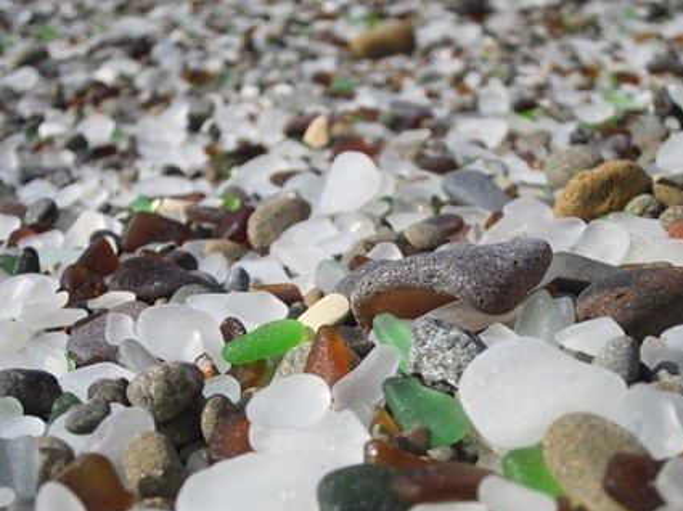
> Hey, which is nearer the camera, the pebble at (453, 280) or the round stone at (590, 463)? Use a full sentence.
For the pebble at (453, 280) versus the round stone at (590, 463), closer to the camera is the round stone.
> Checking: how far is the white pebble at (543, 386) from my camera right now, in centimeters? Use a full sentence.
Along the camera's viewing axis, the white pebble at (543, 386) is 16.1 centimeters out.
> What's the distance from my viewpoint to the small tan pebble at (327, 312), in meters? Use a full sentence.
Relative to the camera, the small tan pebble at (327, 312) sits at a depth of 0.196 meters.
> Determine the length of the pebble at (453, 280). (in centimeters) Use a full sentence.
The longest visible dimension of the pebble at (453, 280) is 2.9 centimeters.
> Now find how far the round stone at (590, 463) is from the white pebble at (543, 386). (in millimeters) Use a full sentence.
The actual distance between the white pebble at (543, 386) and the round stone at (590, 463) is close to 16 millimeters.
